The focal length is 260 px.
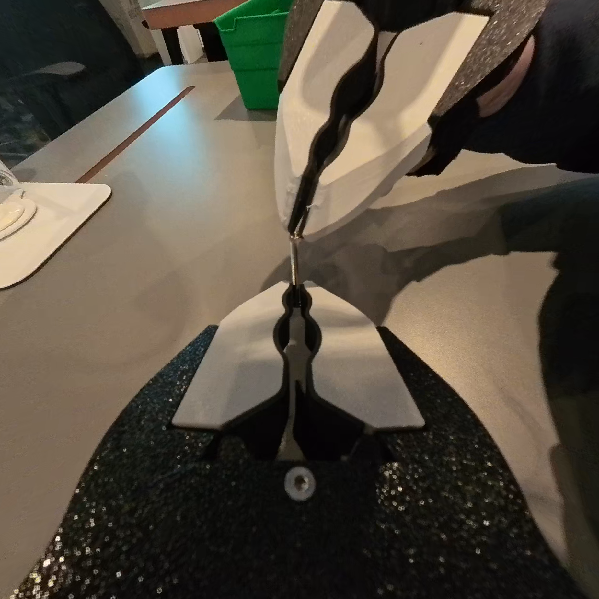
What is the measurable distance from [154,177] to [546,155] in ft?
1.29

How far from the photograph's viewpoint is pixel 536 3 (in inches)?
3.41

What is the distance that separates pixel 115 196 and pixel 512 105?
0.39 meters

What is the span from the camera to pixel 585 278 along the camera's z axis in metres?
0.18

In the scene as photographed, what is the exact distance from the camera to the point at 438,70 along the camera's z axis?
0.09m

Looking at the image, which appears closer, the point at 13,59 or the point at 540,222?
the point at 540,222

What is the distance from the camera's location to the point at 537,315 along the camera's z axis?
0.17 m

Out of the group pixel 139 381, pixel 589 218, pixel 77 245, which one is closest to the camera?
pixel 139 381

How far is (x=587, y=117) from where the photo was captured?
0.15 m

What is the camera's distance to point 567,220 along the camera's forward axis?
21.1cm

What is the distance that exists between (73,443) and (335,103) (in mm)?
230

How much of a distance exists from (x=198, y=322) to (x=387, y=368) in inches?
6.21

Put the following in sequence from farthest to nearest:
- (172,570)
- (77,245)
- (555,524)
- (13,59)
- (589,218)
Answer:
(13,59) → (77,245) → (589,218) → (555,524) → (172,570)

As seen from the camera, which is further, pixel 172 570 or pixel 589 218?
pixel 589 218

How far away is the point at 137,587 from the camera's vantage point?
0.04 meters

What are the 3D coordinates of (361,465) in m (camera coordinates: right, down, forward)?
(0.012, 0.034, 0.052)

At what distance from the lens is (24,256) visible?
266 millimetres

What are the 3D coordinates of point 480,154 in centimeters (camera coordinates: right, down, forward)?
(19.1, -15.3, 27.8)

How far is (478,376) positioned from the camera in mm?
152

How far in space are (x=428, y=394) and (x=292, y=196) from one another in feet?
0.27

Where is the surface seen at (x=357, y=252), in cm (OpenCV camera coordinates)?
(4.9, -3.9, 21.9)

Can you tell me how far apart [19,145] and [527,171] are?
350.9cm

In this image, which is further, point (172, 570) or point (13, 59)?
point (13, 59)
